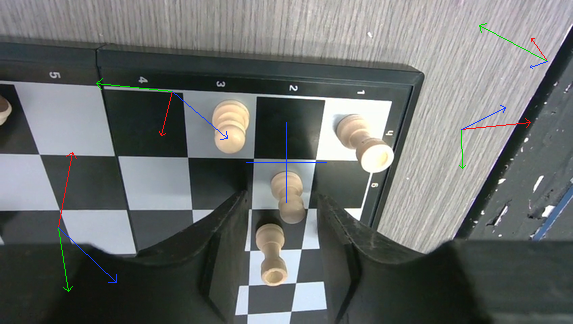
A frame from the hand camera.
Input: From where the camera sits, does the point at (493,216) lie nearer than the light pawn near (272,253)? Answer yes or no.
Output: no
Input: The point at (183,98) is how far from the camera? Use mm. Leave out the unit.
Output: 127
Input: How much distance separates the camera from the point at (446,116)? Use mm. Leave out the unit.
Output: 167
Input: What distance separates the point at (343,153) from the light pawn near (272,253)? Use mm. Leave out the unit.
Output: 64
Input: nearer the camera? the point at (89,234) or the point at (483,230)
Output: point at (89,234)
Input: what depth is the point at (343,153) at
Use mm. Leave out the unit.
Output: 151
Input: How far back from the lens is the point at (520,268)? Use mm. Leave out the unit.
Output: 33
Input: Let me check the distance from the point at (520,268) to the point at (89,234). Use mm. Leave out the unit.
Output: 183
